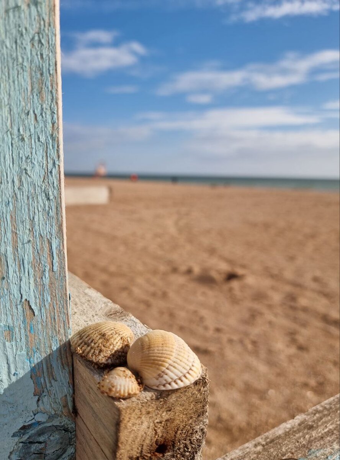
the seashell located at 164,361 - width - 3.6 centimetres
